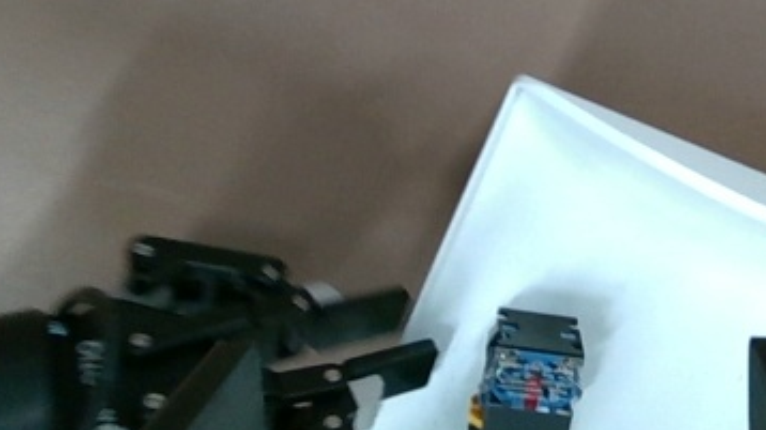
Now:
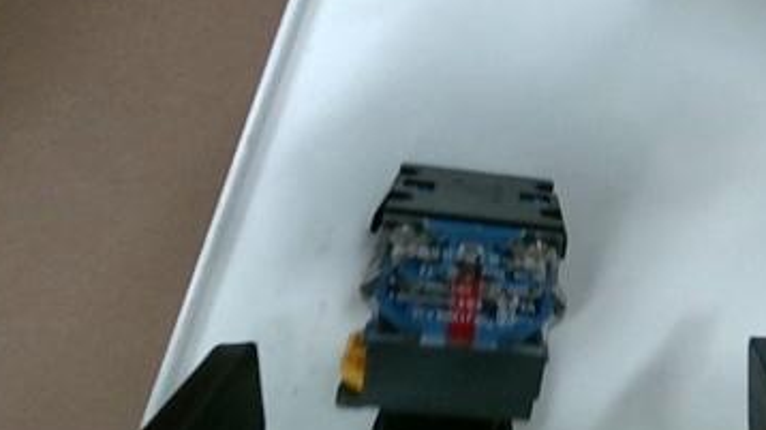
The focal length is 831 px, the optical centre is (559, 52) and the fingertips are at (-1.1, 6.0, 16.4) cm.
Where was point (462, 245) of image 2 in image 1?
[533, 362]
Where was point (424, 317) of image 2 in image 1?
[513, 396]
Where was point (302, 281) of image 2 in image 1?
[444, 367]
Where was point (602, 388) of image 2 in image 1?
out of view
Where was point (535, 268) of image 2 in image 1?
[568, 373]
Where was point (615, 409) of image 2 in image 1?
out of view
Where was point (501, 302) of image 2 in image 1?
[551, 390]
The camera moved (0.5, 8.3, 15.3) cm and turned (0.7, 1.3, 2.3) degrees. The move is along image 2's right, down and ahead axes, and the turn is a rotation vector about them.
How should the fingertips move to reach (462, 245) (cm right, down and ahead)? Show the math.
Match in image 1: (533, 362)
Lens distortion: small
Corrected for the turn = (533, 362) rotated by (-0.7, -1.3, -2.3) degrees = (527, 375)
Disparity in y = 375 - 245 = 130 px
Pixels from centre = 375 - 52 = 323 px
Depth = (focal length * move down - pixels from centre * move ahead) / disparity = (831 * 8.3 - 323 * 15.3) / 130 = (6897.3 - 4941.9) / 130 = 1955.4 / 130 = 15.0 cm
Right of the camera = (x - centre x) * depth / focal length = (462 - 559) * 15.0 / 831 = -1.8 cm
Down from the camera = (y - centre y) * depth / focal length = (245 - 52) * 15.0 / 831 = 3.5 cm
Offset = (right, down, depth) - fingertips = (-1.8, 3.5, 15.0) - (-1.1, 6.0, 16.4) = (-0.7, -2.5, -1.4) cm
Between the fingers? no
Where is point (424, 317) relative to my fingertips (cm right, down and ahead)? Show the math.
Match in image 1: (513, 396)
Lens distortion: small
Corrected for the turn = (513, 396) rotated by (-0.7, -1.3, -2.3) degrees = (508, 410)
Disparity in y = 410 - 317 = 93 px
Pixels from centre = 410 - 52 = 358 px
Depth = (focal length * move down - pixels from centre * move ahead) / disparity = (831 * 8.3 - 358 * 15.3) / 93 = (6897.3 - 5477.4) / 93 = 1419.9 / 93 = 15.3 cm
Right of the camera = (x - centre x) * depth / focal length = (424 - 559) * 15.3 / 831 = -2.5 cm
Down from the camera = (y - centre y) * depth / focal length = (317 - 52) * 15.3 / 831 = 4.9 cm
Offset = (right, down, depth) - fingertips = (-2.5, 4.9, 15.3) - (-1.1, 6.0, 16.4) = (-1.4, -1.1, -1.1) cm
Between the fingers? maybe
